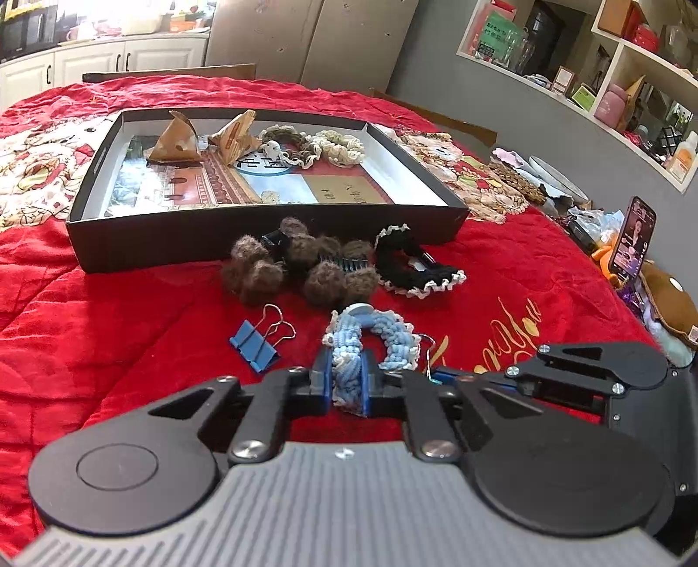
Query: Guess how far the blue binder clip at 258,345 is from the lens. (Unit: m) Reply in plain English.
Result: In camera coordinates, the blue binder clip at 258,345 has a depth of 0.162 m.
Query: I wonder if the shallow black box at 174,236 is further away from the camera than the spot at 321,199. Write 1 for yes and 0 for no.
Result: 0
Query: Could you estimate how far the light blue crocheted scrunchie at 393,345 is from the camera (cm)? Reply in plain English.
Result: Seen from the camera, the light blue crocheted scrunchie at 393,345 lies at a depth of 16.9 cm.
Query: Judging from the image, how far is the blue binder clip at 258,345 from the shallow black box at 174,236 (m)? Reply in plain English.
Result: The Euclidean distance from the blue binder clip at 258,345 to the shallow black box at 174,236 measures 0.084 m.
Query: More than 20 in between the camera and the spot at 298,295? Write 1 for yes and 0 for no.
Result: 0
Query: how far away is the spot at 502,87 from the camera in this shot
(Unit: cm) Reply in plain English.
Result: The z-distance from the camera to the spot at 502,87 is 97.7 cm.
